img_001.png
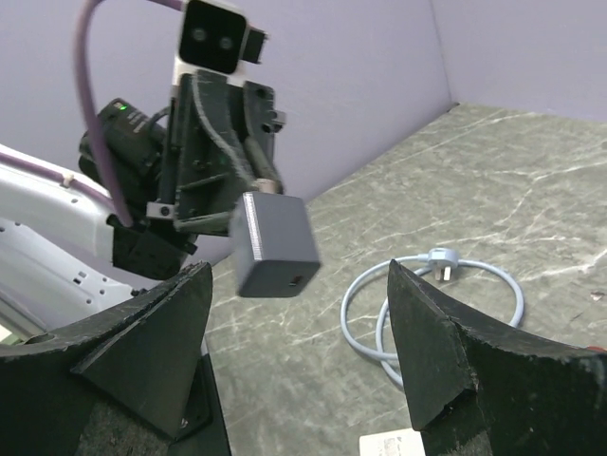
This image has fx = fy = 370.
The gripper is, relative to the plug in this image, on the left.
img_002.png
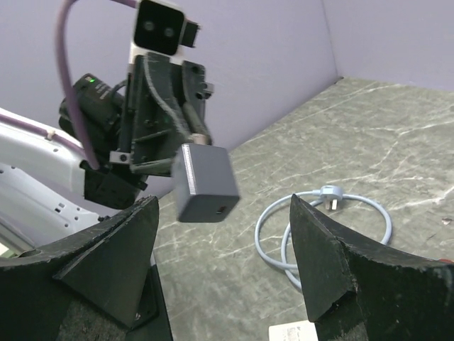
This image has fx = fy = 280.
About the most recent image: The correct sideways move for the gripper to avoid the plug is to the left.
